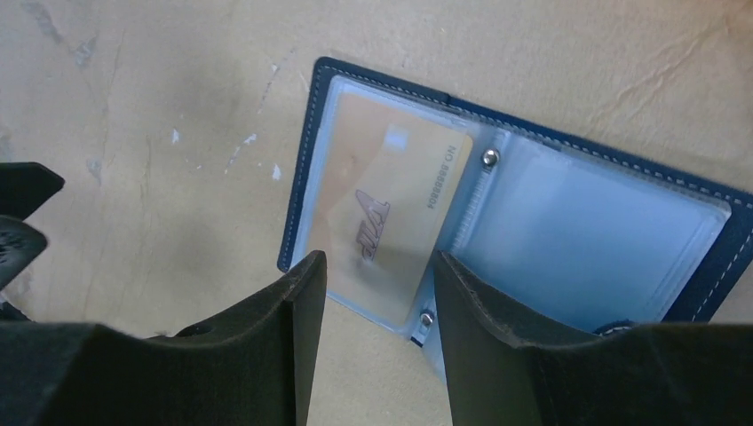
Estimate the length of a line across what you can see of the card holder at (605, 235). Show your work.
Real span ~ 16.1 cm
Edge pixels: (293, 182), (707, 318)
Span in the image = sqrt((707 - 293)**2 + (318 - 182)**2) = 436 px
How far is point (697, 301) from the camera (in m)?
0.119
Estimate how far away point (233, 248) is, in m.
0.211
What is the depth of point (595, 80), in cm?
12.3
